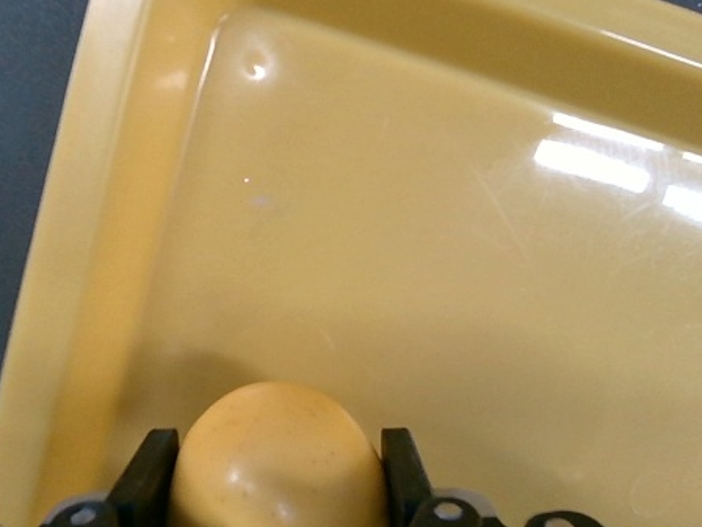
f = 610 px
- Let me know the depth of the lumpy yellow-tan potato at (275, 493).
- Approx. 13.0 centimetres
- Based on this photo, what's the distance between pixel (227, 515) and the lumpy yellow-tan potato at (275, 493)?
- Approx. 1.1 centimetres
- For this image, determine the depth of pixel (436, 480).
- Approx. 19.5 centimetres
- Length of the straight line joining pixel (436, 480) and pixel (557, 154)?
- Approx. 10.8 centimetres
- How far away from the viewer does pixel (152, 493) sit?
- Approx. 13.0 centimetres
